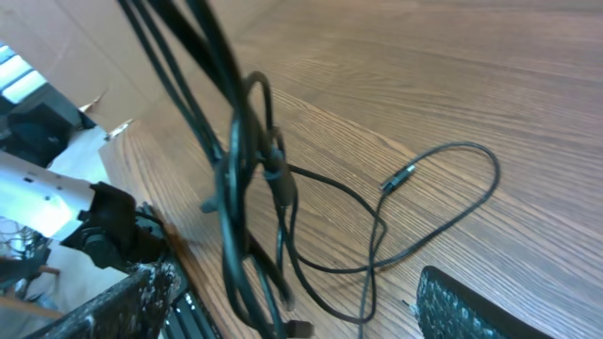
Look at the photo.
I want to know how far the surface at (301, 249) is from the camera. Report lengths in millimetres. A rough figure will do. 423 mm
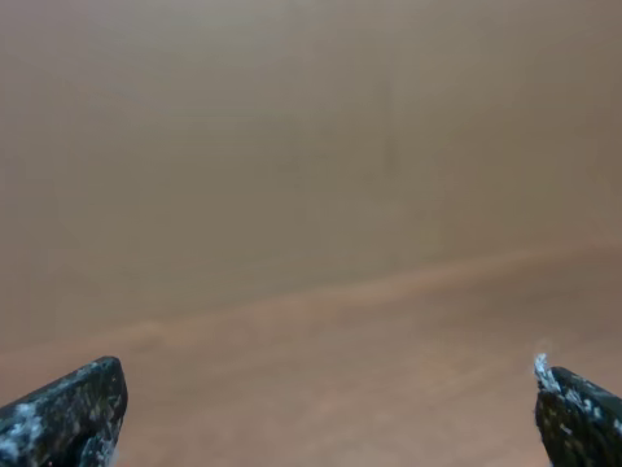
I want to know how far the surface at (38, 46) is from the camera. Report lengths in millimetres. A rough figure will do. 498 mm
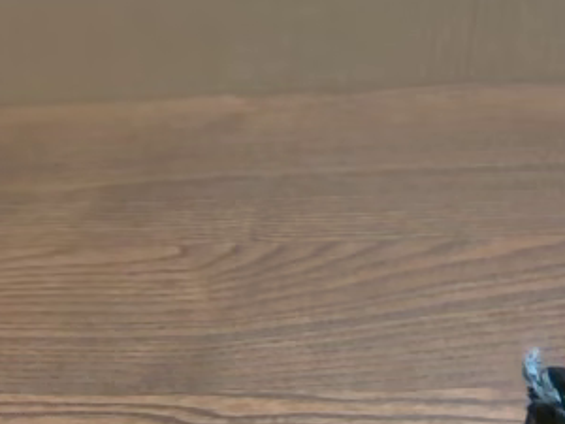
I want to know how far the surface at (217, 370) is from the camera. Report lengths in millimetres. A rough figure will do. 321 mm
